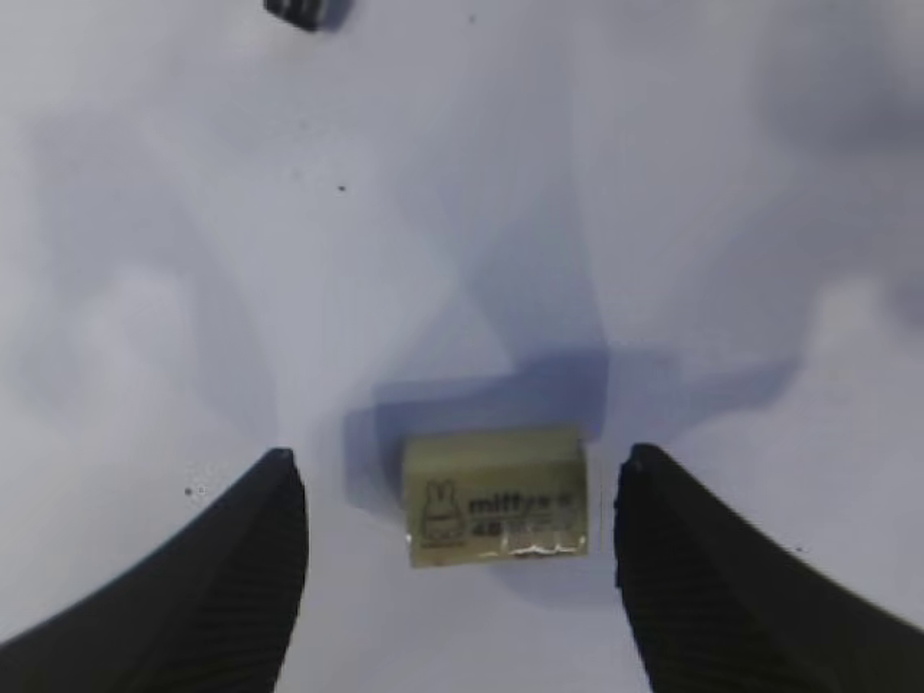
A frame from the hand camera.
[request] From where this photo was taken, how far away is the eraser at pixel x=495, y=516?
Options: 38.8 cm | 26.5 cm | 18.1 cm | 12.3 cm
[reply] 12.3 cm
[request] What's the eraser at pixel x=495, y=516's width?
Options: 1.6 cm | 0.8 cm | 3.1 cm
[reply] 3.1 cm
